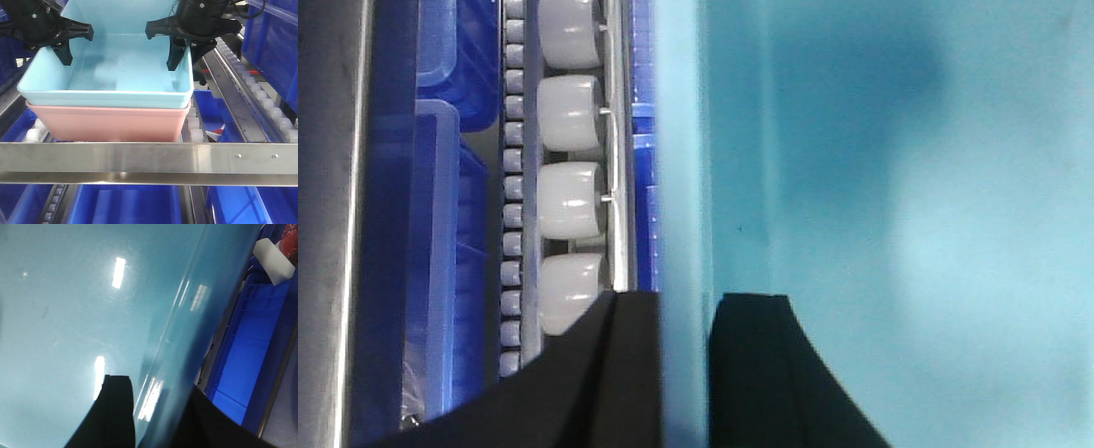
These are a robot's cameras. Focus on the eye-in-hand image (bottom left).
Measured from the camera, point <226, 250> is 184 mm away.
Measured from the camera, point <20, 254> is 177 mm away.
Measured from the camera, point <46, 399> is 199 mm away.
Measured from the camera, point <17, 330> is 188 mm away.
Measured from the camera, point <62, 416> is 204 mm away.
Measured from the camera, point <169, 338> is 199 mm away.
